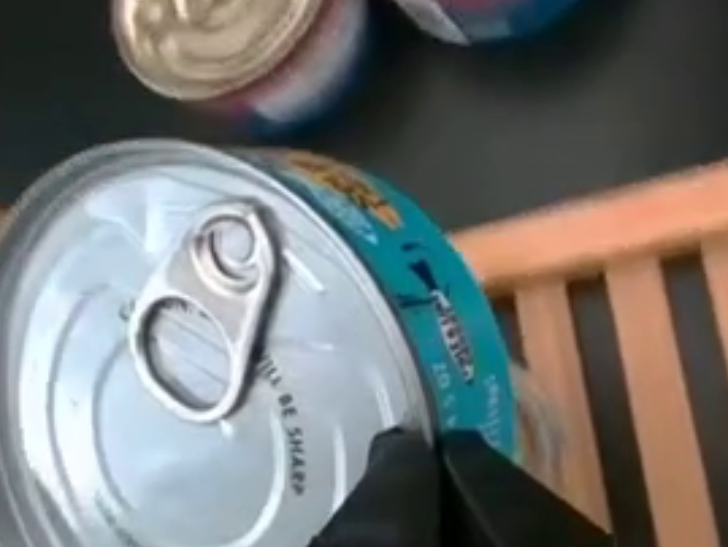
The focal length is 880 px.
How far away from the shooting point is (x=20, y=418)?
14.4 centimetres

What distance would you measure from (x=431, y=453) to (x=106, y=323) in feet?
0.20

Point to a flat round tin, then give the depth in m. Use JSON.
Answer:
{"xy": [177, 404], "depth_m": 0.128}

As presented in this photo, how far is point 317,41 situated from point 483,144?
0.06 metres

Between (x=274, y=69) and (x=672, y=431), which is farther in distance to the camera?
(x=274, y=69)

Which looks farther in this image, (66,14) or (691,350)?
(66,14)

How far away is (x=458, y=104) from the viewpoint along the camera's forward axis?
294 mm

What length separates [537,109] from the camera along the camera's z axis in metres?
0.28

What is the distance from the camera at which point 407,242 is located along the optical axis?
0.12m

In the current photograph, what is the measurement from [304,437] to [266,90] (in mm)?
193

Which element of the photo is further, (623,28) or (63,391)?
(623,28)

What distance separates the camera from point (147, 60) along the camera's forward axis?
12.08 inches

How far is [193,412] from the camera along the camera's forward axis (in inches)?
5.01

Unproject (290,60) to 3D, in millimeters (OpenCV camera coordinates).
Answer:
(-24, -68, 287)

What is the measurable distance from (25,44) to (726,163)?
0.30 metres

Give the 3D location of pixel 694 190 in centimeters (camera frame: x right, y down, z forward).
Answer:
(8.9, -2.2, 23.8)

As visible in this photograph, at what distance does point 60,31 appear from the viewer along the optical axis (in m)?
0.39

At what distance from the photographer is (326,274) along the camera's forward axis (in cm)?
11.7
